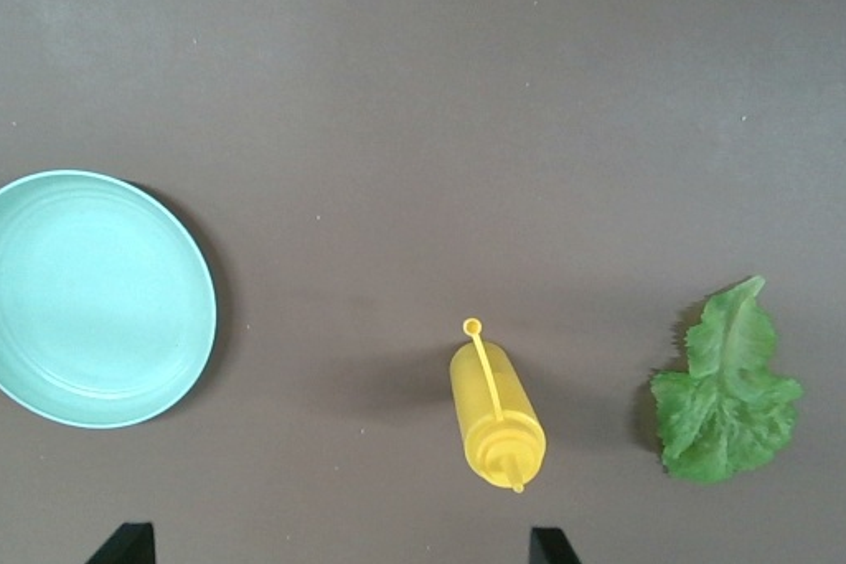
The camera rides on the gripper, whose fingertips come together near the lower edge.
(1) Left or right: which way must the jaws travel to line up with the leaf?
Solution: right
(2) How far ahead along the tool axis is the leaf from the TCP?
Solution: 33.3 cm
